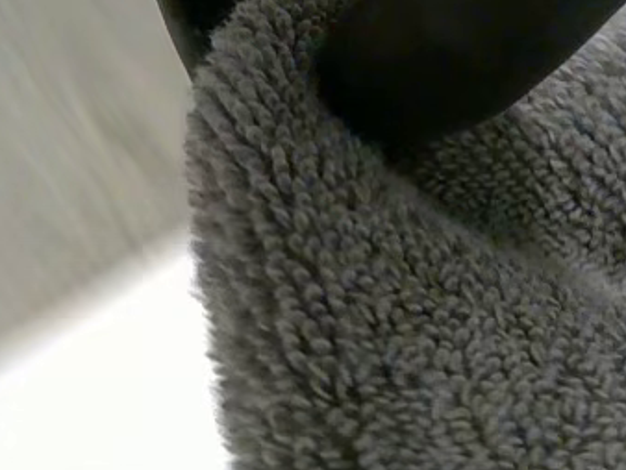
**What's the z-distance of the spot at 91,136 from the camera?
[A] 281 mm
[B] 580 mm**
B

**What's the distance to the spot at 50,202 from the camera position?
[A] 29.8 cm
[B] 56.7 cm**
B

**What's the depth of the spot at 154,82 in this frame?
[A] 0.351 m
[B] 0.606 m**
B

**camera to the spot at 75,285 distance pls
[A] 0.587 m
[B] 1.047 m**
A

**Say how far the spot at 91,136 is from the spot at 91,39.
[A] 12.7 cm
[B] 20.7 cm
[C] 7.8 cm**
C

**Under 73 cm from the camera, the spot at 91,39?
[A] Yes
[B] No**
A

